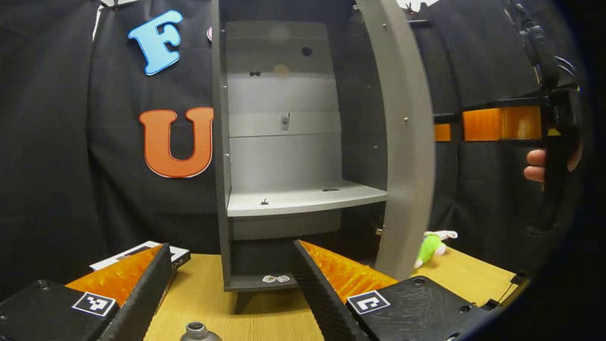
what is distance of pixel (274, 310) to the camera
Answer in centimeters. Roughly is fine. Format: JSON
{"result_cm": 53}
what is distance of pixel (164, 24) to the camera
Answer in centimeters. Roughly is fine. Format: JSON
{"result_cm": 74}
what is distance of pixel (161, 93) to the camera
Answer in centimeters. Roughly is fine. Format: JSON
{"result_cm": 74}
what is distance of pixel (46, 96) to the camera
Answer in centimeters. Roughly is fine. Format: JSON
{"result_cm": 41}
